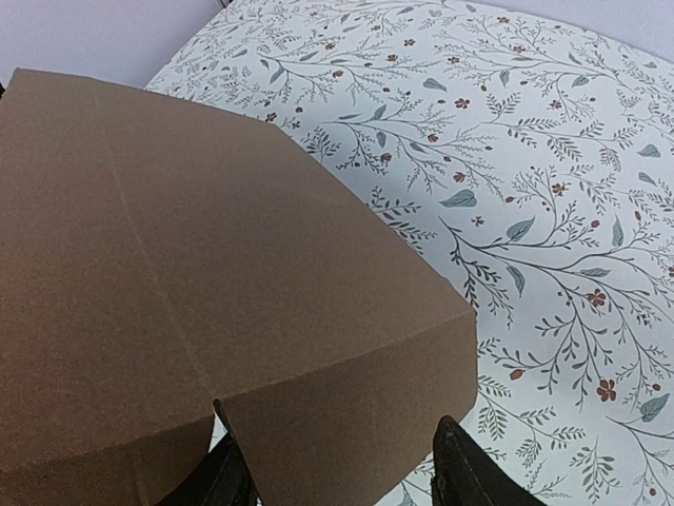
measured distance the surface at <484, 435> to the surface at <288, 309> - 21.4 centimetres
point-to-point distance the surface at <290, 251>–the surface at <279, 350> - 4.7 centimetres
estimated depth of the surface at <279, 350> - 9.0 centimetres
the surface at <105, 395>–the surface at <552, 63> distance - 49.2 centimetres
the surface at <288, 309> depth - 10.4 centimetres
closest between the surface at <383, 485> and the surface at <105, 395> - The surface at <105, 395>
camera depth of the surface at <290, 251> - 12.9 centimetres
